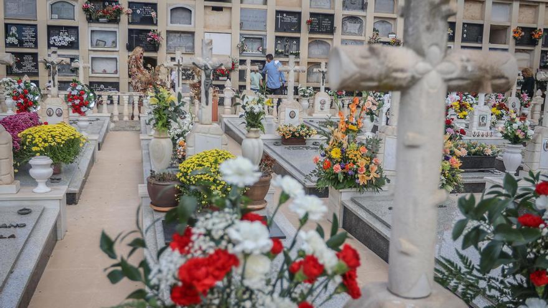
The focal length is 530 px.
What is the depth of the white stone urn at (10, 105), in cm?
1016.4
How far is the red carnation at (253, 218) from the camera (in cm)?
152.1
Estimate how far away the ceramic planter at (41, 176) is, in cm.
460.2
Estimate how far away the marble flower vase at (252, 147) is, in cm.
535.9
